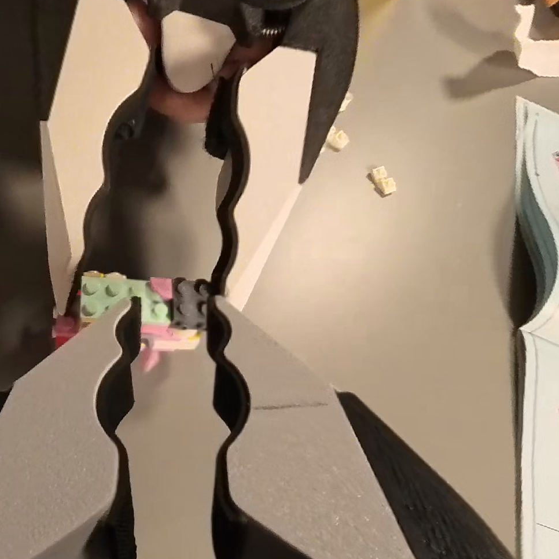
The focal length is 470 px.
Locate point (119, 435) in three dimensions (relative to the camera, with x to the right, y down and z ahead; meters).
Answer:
(-0.065, 0.064, 0.171)

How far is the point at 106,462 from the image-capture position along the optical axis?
71 millimetres

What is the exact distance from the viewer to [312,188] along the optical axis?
277 millimetres

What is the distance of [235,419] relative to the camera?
0.315ft

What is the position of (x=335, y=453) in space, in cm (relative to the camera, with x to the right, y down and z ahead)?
(0.9, 3.1, 8.2)

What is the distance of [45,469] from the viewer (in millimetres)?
67

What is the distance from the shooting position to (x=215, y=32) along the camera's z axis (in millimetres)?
175

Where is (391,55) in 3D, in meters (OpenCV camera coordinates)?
(0.065, -0.142, 0.361)

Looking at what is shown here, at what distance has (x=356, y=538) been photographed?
0.219 feet

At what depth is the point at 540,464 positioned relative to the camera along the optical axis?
253mm

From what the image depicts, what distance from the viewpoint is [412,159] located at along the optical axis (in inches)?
12.67

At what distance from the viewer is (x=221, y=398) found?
0.345 ft
